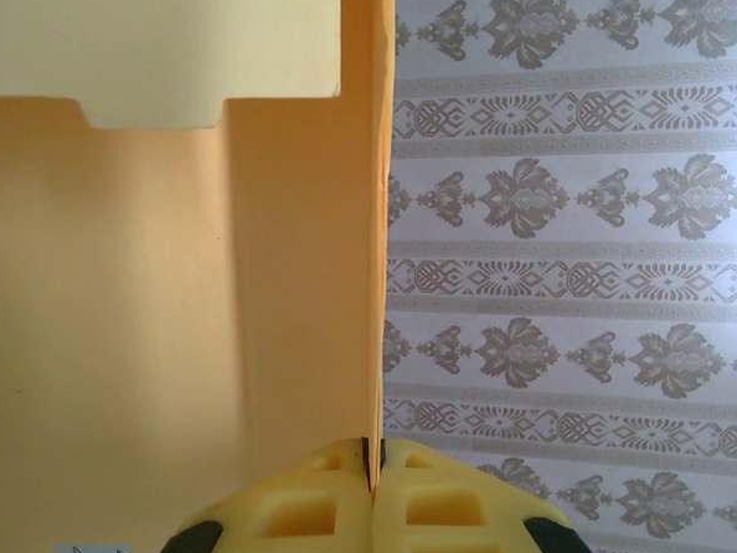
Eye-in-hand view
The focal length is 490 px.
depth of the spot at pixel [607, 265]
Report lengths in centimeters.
41.9

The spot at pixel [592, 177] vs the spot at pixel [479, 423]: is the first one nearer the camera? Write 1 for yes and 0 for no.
1

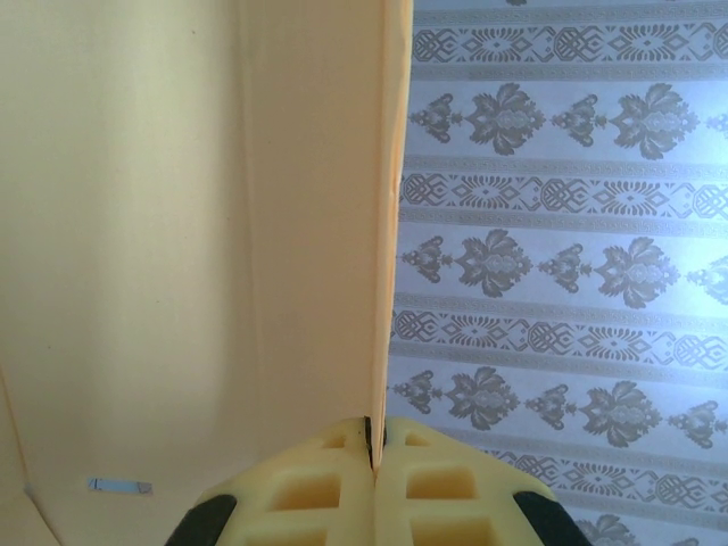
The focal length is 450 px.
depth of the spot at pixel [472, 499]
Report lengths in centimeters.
6.9

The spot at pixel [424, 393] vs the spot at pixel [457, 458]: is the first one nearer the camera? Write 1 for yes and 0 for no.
0

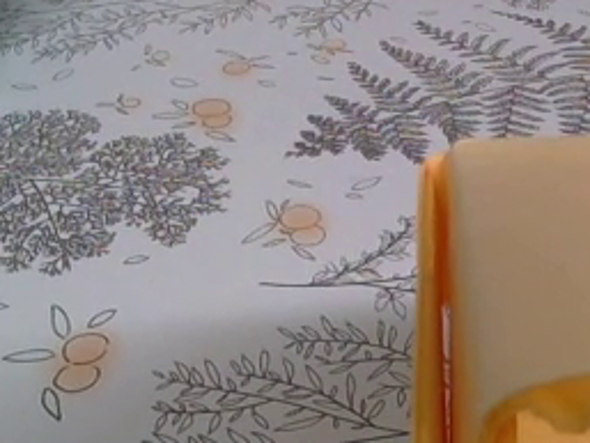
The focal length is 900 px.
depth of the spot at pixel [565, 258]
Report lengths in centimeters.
6.4

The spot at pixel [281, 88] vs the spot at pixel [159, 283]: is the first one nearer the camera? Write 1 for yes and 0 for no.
0

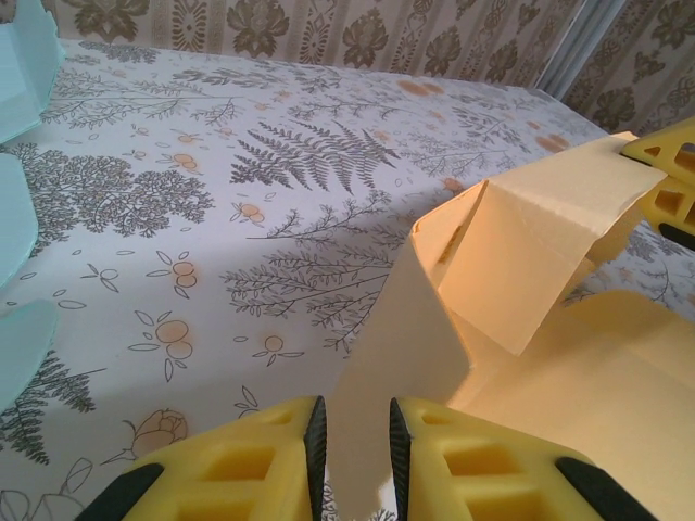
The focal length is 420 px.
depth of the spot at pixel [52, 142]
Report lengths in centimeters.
24.0

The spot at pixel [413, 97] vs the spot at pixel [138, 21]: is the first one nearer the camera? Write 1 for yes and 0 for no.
0

